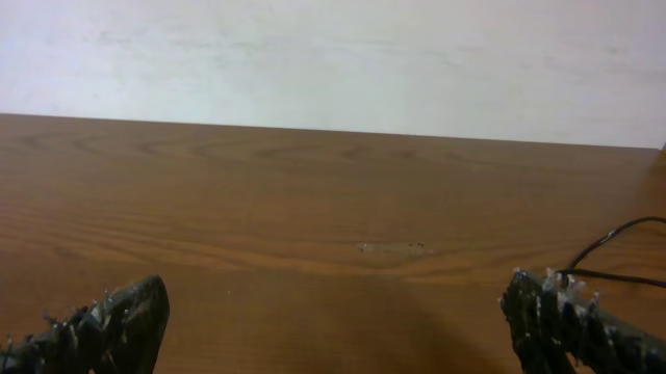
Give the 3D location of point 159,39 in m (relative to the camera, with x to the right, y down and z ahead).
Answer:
(-0.275, -0.236, 0.541)

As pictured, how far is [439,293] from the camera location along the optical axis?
306mm

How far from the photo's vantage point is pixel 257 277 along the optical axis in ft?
1.03

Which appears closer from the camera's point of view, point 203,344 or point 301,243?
point 203,344

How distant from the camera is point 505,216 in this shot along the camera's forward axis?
40.9 cm

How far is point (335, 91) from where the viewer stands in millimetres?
573

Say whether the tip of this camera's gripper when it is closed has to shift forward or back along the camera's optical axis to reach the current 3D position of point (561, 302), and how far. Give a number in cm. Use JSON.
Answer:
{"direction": "back", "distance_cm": 1.9}

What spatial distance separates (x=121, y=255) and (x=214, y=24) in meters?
0.38

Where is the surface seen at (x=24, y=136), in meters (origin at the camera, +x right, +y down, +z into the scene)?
(-0.503, -0.081, 0.551)

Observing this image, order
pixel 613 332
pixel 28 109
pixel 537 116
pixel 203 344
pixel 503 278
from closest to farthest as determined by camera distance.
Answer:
pixel 613 332, pixel 203 344, pixel 503 278, pixel 537 116, pixel 28 109

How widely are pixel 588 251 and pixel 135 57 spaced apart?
2.273ft

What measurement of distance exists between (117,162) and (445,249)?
46.4 cm

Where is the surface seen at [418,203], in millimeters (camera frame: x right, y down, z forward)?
(112, 22, 427)

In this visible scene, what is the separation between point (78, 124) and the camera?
1.966ft

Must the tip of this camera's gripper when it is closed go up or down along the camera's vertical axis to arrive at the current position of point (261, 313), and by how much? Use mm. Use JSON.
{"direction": "down", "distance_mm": 72}

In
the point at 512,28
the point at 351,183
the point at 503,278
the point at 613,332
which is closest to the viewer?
the point at 613,332

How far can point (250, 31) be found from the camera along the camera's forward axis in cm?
52.9

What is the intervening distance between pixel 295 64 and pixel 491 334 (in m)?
0.46

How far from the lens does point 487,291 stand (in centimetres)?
30.8

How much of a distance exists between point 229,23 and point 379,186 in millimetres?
345

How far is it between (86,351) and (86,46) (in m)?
0.66

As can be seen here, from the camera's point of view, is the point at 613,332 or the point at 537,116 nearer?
the point at 613,332

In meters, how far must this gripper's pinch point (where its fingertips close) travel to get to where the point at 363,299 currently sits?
0.21

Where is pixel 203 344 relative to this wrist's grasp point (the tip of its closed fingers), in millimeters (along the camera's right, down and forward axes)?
(-96, 87, 162)

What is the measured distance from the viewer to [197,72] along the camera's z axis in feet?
1.85

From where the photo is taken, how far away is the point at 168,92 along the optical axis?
58.6 centimetres

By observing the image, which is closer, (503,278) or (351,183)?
(503,278)
